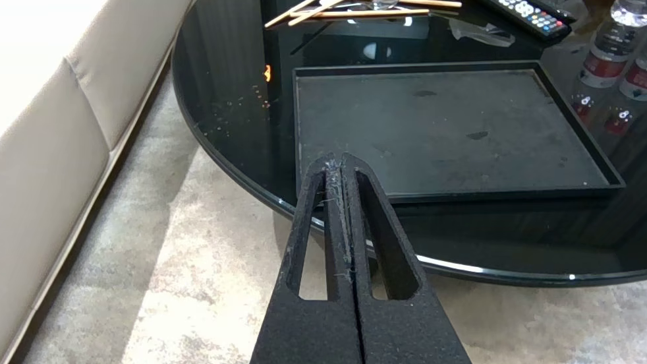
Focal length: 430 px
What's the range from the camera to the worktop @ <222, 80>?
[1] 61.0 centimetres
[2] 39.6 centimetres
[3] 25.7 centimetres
1
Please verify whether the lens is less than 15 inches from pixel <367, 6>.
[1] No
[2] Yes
1
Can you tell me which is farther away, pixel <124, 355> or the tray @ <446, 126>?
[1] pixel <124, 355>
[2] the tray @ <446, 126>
1
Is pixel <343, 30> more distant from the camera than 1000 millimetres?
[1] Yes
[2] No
2
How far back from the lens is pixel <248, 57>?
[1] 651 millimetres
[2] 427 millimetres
1
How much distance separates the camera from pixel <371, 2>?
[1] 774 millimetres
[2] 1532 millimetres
1
